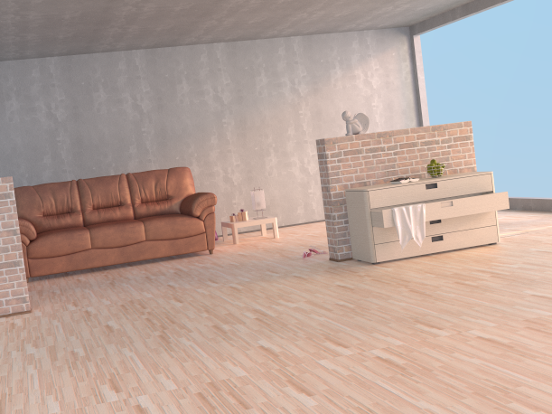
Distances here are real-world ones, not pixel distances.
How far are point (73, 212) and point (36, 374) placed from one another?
186 inches

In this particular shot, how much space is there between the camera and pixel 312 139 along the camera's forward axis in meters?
10.7

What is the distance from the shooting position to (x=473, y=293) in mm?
4924

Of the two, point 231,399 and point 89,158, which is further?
point 89,158

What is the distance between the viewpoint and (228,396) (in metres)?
3.37

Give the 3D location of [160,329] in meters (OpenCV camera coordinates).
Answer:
(-0.71, 0.75, 4.90)

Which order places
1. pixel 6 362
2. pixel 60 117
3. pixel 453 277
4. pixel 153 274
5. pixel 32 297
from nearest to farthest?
pixel 6 362, pixel 453 277, pixel 32 297, pixel 153 274, pixel 60 117

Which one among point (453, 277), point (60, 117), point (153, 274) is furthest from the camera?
point (60, 117)

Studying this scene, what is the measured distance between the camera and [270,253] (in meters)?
7.98

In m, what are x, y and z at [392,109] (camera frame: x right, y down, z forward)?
(1.58, -1.32, 11.00)

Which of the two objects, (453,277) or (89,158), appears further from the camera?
(89,158)

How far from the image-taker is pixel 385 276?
5895mm

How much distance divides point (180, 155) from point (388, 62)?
10.3 ft

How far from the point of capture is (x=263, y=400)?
3260mm

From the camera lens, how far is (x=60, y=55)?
9552 millimetres

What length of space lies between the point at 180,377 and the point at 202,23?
18.4 feet

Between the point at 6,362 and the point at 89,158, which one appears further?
the point at 89,158

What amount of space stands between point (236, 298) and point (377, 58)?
6.11 meters

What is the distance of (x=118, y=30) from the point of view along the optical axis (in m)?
8.36

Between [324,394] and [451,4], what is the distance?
7.34m

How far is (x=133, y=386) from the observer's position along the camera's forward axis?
3686mm

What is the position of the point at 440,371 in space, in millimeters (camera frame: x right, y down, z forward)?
(687, 687, 3405)

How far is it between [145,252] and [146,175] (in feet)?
3.75
